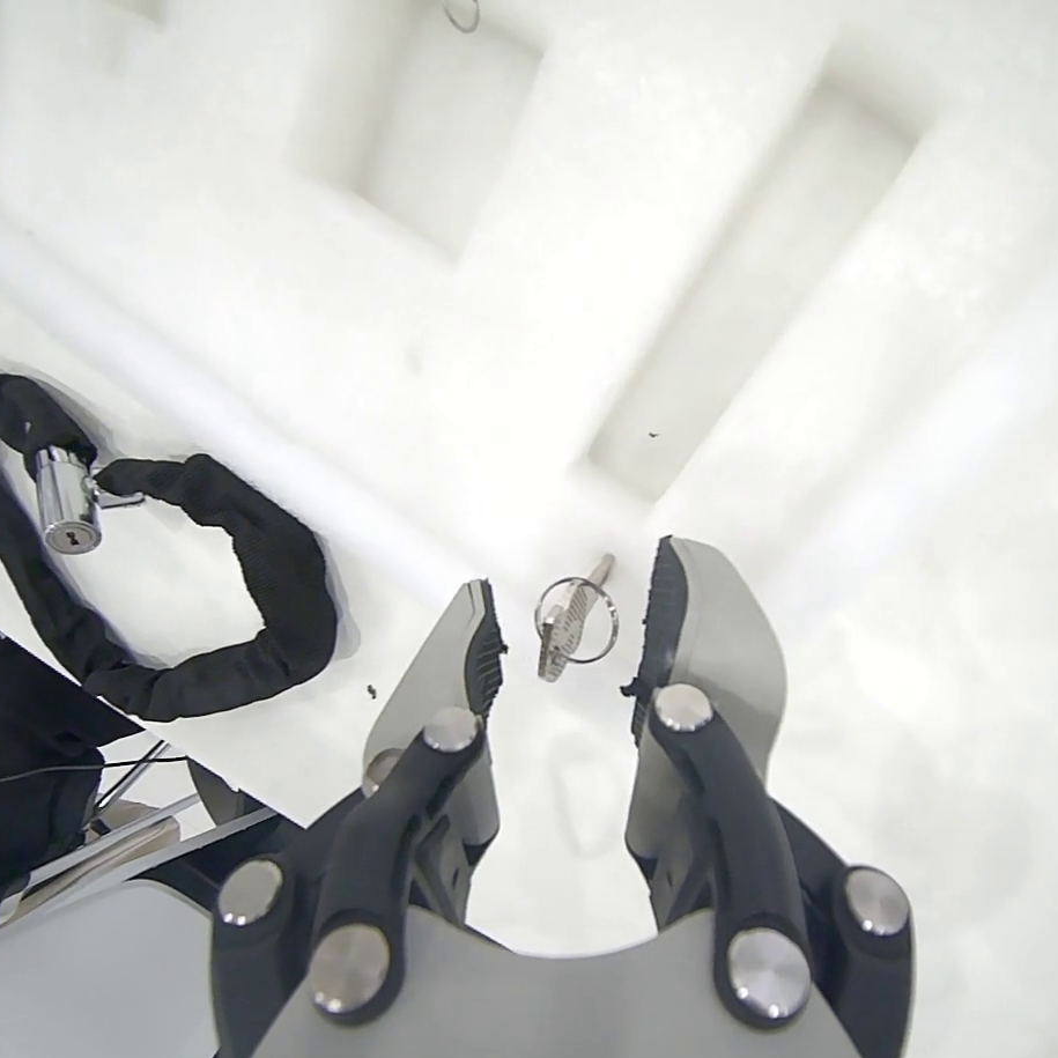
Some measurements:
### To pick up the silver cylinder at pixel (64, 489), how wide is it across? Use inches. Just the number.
0.8

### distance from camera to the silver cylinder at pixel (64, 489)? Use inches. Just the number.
8.2

